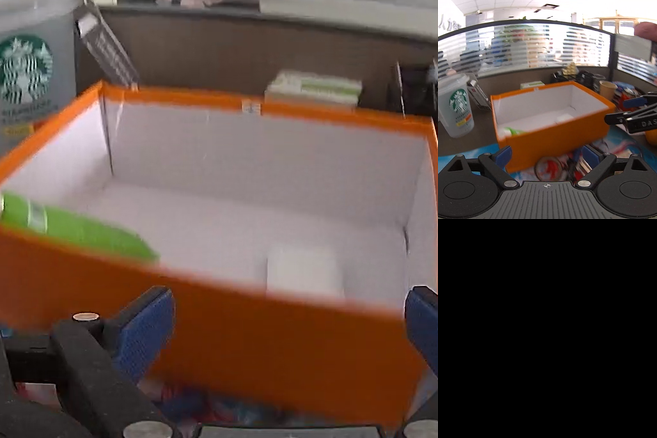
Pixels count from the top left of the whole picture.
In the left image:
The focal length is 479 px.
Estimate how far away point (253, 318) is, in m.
0.211
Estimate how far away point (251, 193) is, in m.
0.419
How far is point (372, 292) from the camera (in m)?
0.344
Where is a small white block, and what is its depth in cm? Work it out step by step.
Location: (305, 271)
Edge pixels: (266, 268), (342, 273)
Apparent size = √((342 - 266)² + (273 - 268)²) = 76 px
True size ≈ 5.4 cm
Depth = focal length × true size / apparent size = 479 × 5.4 / 76 = 34.0 cm
